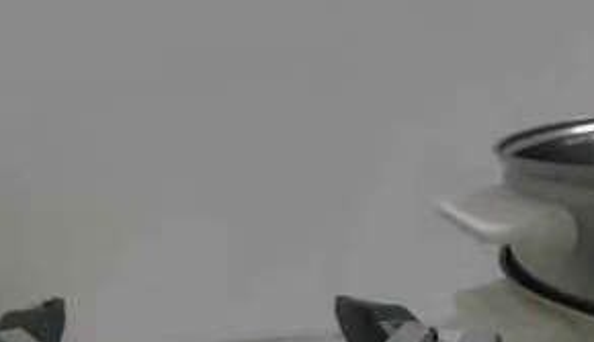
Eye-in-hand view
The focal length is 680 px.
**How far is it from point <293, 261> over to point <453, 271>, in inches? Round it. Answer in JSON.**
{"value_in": 7}

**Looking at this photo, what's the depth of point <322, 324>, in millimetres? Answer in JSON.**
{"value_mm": 743}

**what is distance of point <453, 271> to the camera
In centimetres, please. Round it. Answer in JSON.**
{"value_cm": 75}

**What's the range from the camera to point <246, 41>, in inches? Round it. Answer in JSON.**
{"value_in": 27}

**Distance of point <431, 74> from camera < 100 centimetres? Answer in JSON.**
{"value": true}

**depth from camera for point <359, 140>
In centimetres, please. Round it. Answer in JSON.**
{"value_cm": 71}

